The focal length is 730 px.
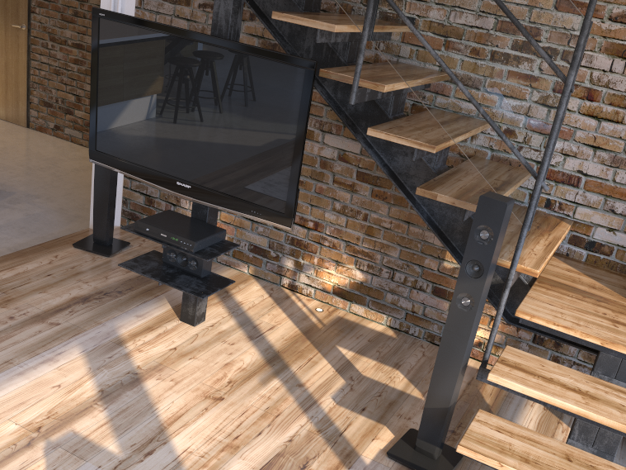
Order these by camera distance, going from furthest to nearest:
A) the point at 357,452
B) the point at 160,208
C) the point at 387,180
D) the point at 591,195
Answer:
1. the point at 160,208
2. the point at 387,180
3. the point at 591,195
4. the point at 357,452

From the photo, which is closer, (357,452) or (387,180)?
(357,452)

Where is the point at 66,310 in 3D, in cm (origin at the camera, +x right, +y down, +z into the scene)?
(-130, 40, 384)

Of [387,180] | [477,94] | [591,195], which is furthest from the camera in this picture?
[387,180]

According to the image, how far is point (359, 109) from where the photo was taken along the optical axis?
11.6 ft

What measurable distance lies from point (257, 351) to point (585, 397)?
1674 mm

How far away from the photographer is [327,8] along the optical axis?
400cm

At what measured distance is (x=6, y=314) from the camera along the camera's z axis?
3.70 metres

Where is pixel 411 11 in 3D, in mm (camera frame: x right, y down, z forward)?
(375, -844, 2817)

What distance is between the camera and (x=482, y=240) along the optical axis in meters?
2.77

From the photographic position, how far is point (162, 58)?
3.40 meters

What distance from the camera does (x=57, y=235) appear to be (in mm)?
5230

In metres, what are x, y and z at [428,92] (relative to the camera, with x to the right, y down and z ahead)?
(0.45, -0.55, 2.86)

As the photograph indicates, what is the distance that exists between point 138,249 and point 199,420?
6.10 ft

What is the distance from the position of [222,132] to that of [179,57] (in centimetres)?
39

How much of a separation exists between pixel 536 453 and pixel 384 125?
148cm

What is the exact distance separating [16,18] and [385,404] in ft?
19.3

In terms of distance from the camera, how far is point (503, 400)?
3727mm

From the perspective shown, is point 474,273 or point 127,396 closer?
point 474,273

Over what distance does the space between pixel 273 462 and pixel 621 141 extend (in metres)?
2.19

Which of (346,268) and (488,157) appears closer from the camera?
(488,157)

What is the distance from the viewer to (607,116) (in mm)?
3484

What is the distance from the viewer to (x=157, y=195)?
4.84 meters
